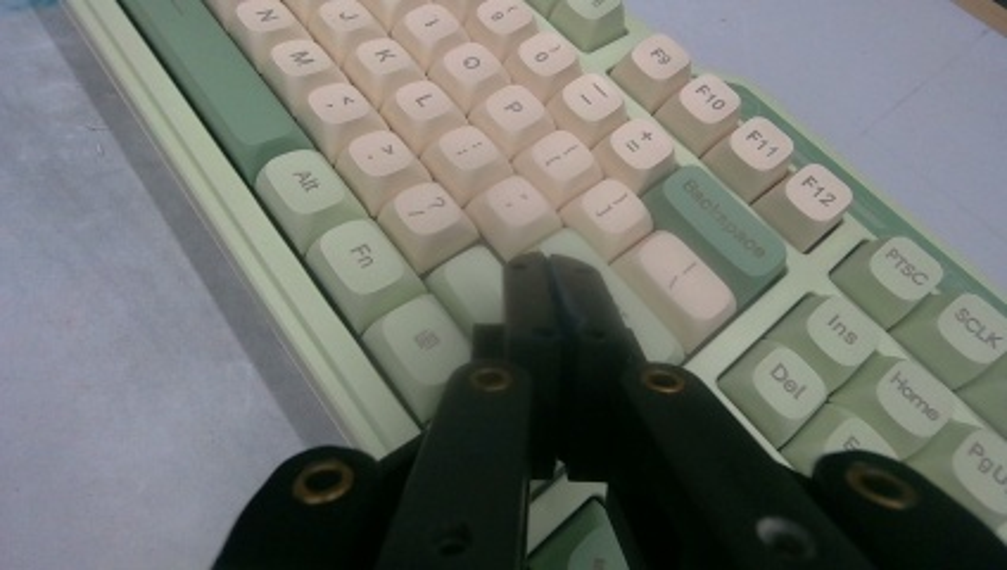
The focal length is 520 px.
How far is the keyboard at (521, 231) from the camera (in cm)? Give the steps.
True size ≈ 20.5 cm
Opposite edges: (189, 189), (995, 293)
Size in pixels = √((995 − 189)² + (293 − 189)²) = 813 px
Depth = focal length × true size ÷ size in pixels = 520 × 20.5 ÷ 813 = 13.1 cm
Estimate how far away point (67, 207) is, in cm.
13.3
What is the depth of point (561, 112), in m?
0.139
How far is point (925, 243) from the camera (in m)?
0.139
